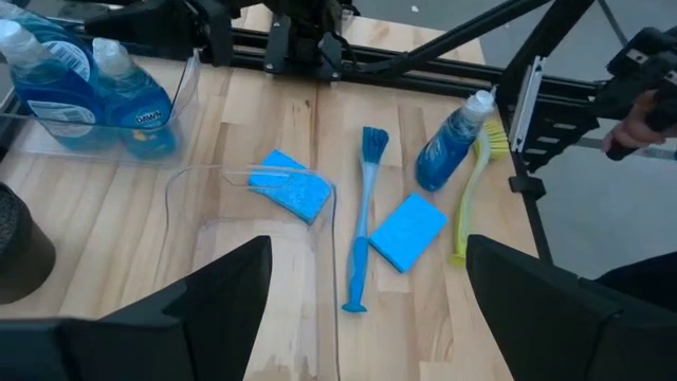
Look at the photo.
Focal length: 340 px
The physical width of the blue sponge located at (409, 228) comes out to six centimetres.
The physical width of the bottle located at (442, 153) comes out to four centimetres.
The estimated depth of the small bin located at (219, 211) from the camera is forty-four centimetres.
Of the yellow-green brush and the blue sponge located at (409, 228), the more distant from the viewpoint is the yellow-green brush.
